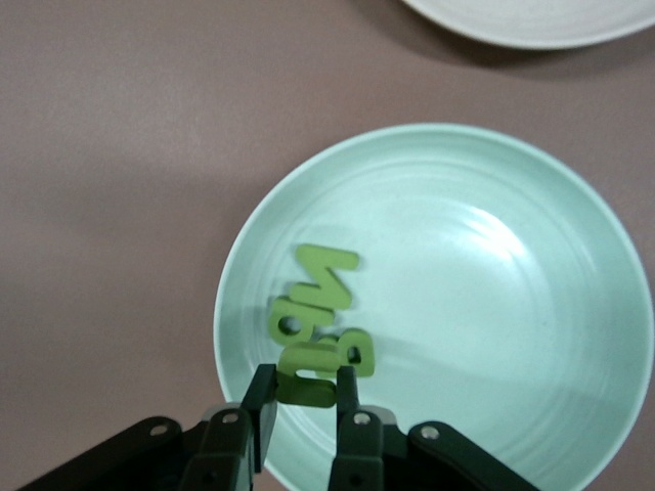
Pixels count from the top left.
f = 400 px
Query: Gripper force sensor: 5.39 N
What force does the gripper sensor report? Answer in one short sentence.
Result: The gripper force sensor reports 5.39 N.
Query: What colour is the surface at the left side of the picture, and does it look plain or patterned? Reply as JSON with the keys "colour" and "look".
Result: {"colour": "brownish", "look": "plain"}
Query: Is the spot at (181, 313) in excess of 55cm from the lens? Write 1 for yes and 0 for no.
Result: 0
Query: Estimate how far from the lens the green letter at (307, 356) is. Use cm. Answer in a sentence.
Result: The green letter at (307, 356) is at a depth of 14.1cm.
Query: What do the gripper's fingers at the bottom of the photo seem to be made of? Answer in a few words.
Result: Black plastic or metal
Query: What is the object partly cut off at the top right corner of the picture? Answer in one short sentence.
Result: It is a whitish plate or dish.
Query: What's the distance from my viewpoint to the spot at (476, 302) (cm)? Answer in a sentence.
Result: Measured from the camera, the spot at (476, 302) is 20.0cm away.
